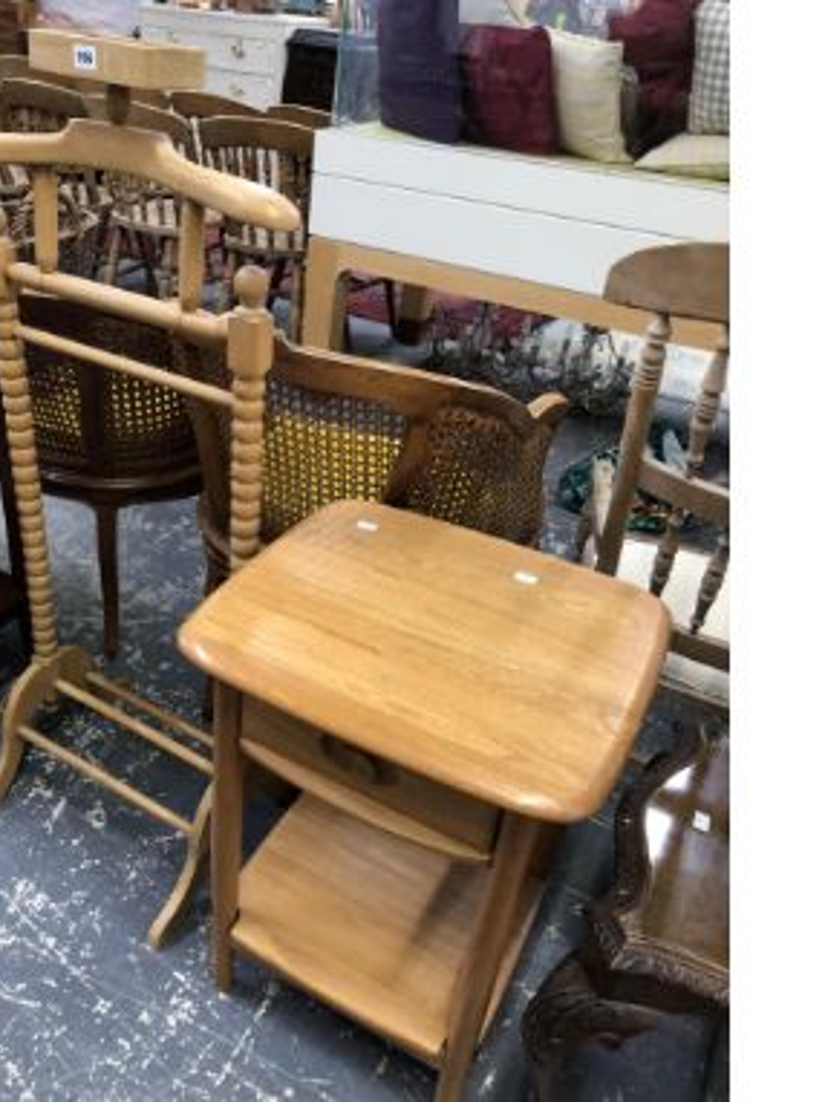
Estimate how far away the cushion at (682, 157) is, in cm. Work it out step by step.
Endpoints: (635, 163), (730, 168)
Actual size: about 24.1 cm
Size in the image = sqrt((730 - 635)^2 + (168 - 163)^2) = 95 px
Focal length: about 890 px
Depth = focal length * actual size / size in the image = 890 * 24.1 / 95 = 225.8 cm
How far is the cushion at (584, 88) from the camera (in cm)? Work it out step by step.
Endpoints: (585, 34), (596, 162)
Actual size: about 33.8 cm
Size in the image = sqrt((596 - 585)^2 + (162 - 34)^2) = 128 px
Depth = focal length * actual size / size in the image = 890 * 33.8 / 128 = 235.0 cm
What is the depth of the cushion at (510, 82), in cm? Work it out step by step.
Endpoints: (510, 26), (510, 151)
Actual size: about 33.7 cm
Size in the image = 151 - 26 = 125 px
Depth = focal length * actual size / size in the image = 890 * 33.7 / 125 = 239.9 cm
